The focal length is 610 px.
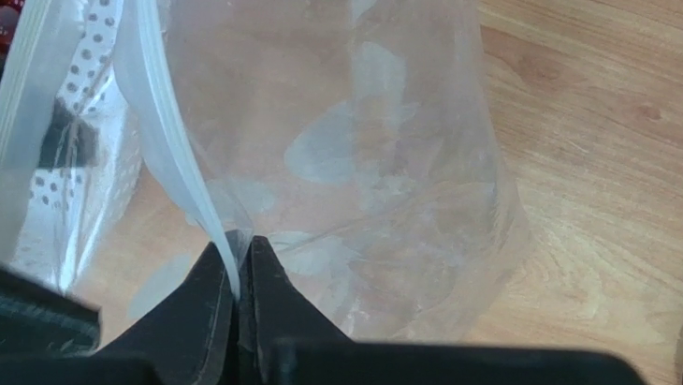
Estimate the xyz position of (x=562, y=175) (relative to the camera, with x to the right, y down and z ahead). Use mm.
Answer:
(102, -8, 305)

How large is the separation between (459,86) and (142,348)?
0.822ft

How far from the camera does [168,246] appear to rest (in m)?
0.35

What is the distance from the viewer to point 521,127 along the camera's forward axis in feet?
1.00

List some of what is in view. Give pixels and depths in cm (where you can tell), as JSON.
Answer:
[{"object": "zipper", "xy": [160, 126]}, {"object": "bag", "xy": [349, 126], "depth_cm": 31.4}]

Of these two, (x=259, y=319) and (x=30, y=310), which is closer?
(x=259, y=319)

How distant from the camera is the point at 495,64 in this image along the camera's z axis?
30.1 cm

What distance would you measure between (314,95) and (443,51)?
0.216 feet

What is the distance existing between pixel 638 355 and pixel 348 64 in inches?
7.72

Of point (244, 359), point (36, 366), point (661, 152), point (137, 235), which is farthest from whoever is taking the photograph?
point (137, 235)

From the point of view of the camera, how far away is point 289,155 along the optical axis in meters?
0.31

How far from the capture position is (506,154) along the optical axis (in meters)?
0.31

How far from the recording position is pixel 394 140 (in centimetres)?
31.2

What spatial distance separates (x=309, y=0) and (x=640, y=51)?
0.15m

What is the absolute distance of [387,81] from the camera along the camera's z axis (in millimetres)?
309

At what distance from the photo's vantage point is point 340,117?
0.31 metres

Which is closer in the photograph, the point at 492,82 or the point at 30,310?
the point at 30,310

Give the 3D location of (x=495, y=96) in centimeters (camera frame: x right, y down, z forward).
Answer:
(7.2, -4.6, 30.3)
